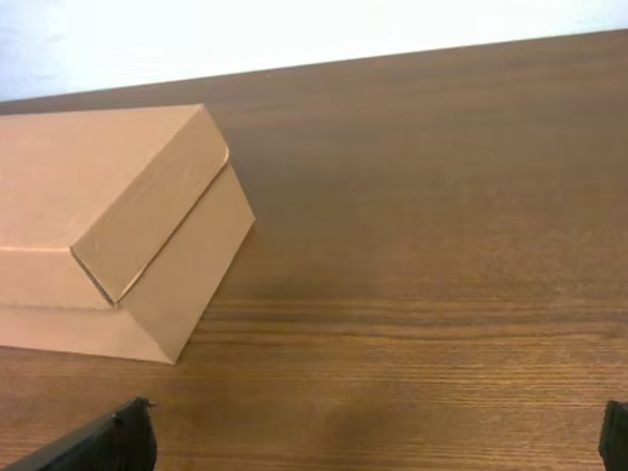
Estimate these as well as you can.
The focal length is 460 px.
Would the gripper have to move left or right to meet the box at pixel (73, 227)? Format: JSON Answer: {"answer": "left"}
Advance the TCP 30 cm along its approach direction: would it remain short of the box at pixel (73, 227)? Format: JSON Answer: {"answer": false}
